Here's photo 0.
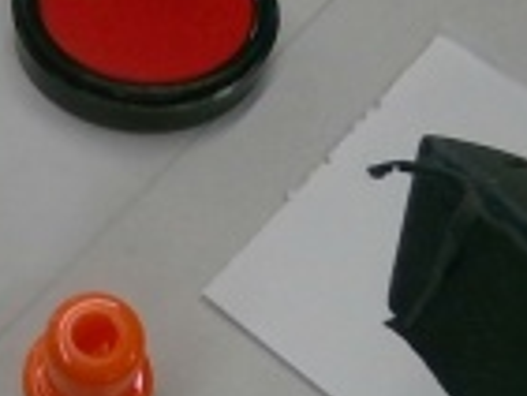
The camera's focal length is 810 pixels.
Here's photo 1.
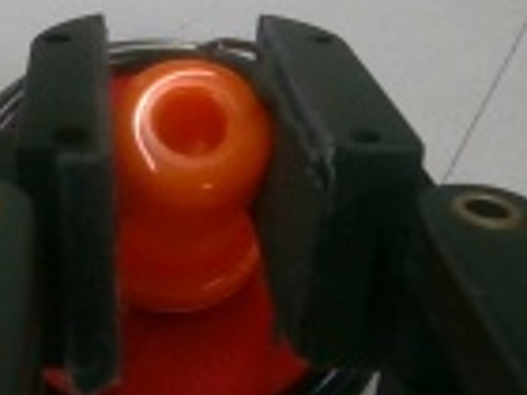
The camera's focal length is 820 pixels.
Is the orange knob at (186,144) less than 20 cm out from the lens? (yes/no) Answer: Yes.
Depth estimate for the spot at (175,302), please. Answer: Roughly 10.3 cm.
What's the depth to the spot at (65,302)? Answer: Roughly 7.8 cm.
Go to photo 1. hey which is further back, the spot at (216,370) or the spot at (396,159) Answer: The spot at (216,370).
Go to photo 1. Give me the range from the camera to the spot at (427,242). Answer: Roughly 7.5 cm.
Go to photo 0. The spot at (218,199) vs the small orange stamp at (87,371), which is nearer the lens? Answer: The small orange stamp at (87,371).
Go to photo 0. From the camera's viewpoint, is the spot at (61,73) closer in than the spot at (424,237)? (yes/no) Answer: No.
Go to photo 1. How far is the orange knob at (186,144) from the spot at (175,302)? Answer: Roughly 2.0 cm.
